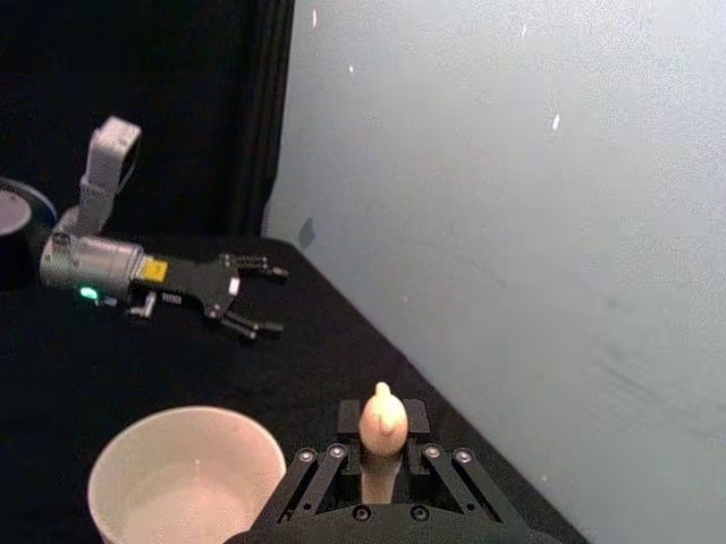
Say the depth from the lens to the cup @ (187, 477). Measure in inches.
Depth: 14.5 in.

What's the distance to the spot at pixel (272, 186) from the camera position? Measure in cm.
It's 106.0 cm away.

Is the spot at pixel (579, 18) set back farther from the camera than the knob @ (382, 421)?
yes

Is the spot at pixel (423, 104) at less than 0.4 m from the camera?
no

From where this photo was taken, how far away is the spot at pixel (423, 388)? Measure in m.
Its depth is about 0.591 m.

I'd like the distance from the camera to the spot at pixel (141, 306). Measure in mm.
420 mm or so.

